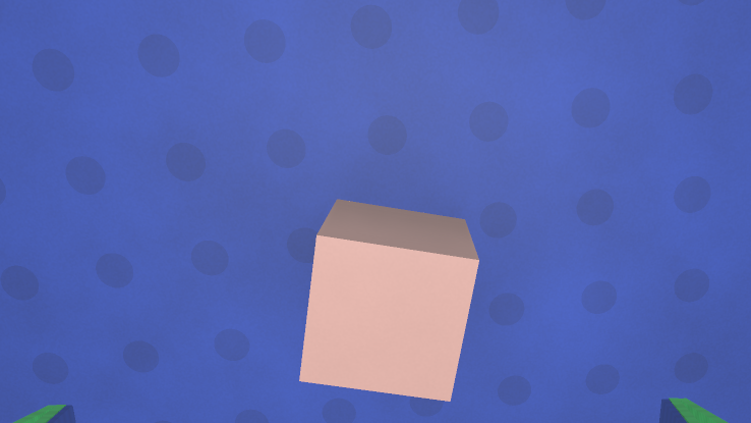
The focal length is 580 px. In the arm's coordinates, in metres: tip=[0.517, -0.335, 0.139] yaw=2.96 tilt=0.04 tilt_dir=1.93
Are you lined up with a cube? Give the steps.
Cube: at (389, 301)
Going straight down, the gripper lands at: (381, 315)
Error right in the image: about 0.002 m
Error up in the image: about 0.004 m
Image right, in the arm's axes = (cos(yaw), sin(yaw)) = (cos(2.96), sin(2.96)) = (-0.984, 0.181)
Image up, in the arm's axes = (-sin(yaw), cos(yaw)) = (-0.181, -0.984)
Move = error right * image right + error up * image up = 0.002 * (-0.984, 0.181) + 0.004 * (-0.181, -0.984) = (-0.003, -0.004) m
Target = tip + move = (0.517, -0.335) + (-0.003, -0.004) = (0.514, -0.339) m
Distance to move = sqrt((-0.003)^2 + (-0.004)^2) = 0.005 m
Lined up (within 0.02 m)? 0.005 < 0.02, so yes
